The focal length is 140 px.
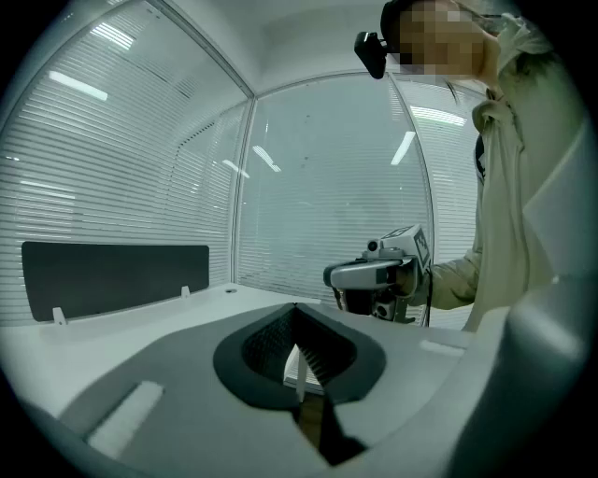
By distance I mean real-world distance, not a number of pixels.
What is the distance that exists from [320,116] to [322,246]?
0.913m

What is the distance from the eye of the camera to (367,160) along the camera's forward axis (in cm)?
69.9

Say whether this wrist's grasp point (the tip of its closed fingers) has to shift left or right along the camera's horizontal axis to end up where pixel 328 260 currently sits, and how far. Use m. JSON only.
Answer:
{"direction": "right", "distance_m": 0.148}

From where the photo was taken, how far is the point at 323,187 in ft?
2.539

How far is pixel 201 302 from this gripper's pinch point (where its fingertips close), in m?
0.671

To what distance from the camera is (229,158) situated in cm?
89.3

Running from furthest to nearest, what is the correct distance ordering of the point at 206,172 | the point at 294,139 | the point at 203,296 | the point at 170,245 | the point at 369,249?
the point at 294,139, the point at 206,172, the point at 203,296, the point at 170,245, the point at 369,249

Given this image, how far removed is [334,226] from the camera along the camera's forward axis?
74.1cm

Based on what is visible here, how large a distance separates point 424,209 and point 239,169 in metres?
1.229

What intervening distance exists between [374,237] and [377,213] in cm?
12.8

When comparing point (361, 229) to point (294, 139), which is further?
point (294, 139)

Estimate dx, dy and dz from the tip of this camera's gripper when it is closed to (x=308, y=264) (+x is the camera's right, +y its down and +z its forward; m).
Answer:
(0.045, 0.099, 0.665)

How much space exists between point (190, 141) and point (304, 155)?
67.5cm

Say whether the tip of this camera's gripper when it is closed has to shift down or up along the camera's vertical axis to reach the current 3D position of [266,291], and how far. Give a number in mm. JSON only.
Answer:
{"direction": "down", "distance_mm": 268}

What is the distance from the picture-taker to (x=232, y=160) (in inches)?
36.27

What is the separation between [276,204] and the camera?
86.9 cm

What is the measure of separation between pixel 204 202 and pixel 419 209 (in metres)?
1.189

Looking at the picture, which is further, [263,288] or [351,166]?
[263,288]

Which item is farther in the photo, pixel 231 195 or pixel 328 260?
pixel 231 195

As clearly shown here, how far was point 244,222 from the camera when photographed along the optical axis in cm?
94.6

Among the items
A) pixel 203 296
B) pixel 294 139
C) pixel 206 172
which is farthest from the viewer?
pixel 294 139

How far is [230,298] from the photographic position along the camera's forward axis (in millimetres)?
641

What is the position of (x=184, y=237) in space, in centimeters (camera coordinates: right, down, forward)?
(-59.0, 0.1, 60.9)

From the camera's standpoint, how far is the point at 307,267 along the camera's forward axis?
0.776 meters

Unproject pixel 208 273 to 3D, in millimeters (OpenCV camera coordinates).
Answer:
(-507, 201, 699)

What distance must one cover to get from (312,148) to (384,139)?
44.9 cm

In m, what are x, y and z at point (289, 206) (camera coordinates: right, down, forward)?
(-0.061, -0.186, 0.838)
